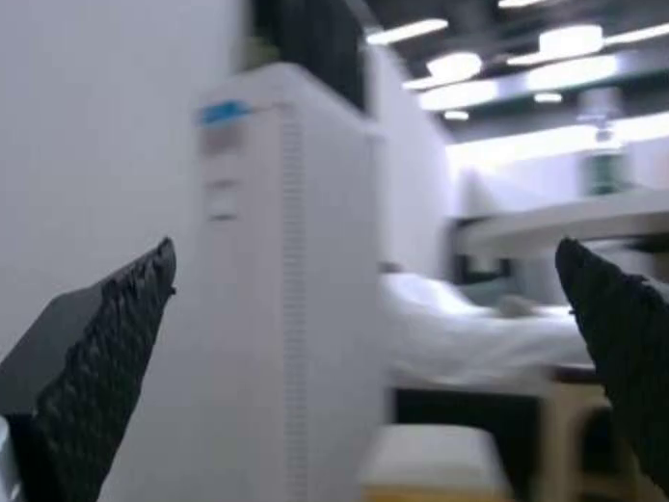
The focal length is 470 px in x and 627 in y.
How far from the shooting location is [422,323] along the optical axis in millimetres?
2045

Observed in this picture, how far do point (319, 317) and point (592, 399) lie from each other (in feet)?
2.875

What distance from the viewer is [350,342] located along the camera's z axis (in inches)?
51.76

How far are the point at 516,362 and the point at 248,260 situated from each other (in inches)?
49.88

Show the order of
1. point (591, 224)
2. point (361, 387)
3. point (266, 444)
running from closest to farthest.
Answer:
point (591, 224)
point (266, 444)
point (361, 387)

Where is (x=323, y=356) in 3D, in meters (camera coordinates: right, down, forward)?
(-0.026, 0.197, 1.175)

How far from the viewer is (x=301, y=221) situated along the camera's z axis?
3.582ft

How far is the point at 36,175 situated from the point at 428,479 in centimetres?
106.1

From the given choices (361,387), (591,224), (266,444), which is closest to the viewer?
(591,224)

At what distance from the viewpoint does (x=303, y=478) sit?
1.070m

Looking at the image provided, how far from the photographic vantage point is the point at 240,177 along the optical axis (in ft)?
3.705

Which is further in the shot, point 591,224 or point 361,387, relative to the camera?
point 361,387

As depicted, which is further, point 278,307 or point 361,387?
point 361,387

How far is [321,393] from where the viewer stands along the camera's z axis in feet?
3.813

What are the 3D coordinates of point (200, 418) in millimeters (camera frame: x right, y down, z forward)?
(-308, 291, 1077)

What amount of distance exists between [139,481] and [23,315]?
0.493 meters

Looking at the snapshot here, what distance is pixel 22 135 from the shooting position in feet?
3.685

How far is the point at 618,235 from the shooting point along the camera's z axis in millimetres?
737

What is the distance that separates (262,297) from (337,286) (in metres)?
0.293

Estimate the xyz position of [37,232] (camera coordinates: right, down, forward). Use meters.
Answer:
(-0.735, -0.035, 1.145)

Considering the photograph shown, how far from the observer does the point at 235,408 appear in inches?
40.57

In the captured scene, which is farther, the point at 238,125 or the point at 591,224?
the point at 238,125

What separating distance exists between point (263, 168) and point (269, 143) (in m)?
0.047
